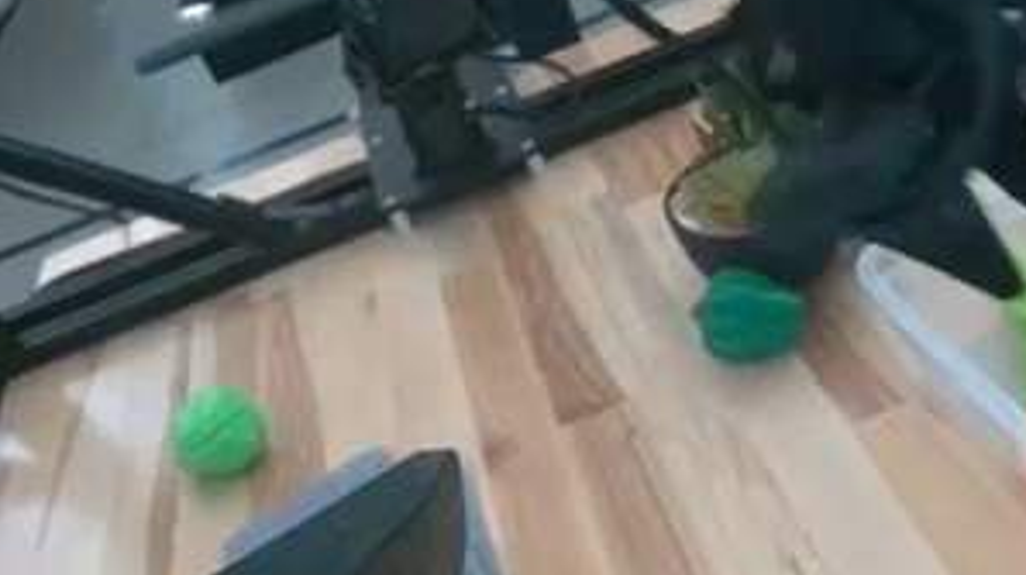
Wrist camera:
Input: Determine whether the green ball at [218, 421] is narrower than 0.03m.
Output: no
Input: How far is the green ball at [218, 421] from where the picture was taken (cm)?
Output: roughly 63cm
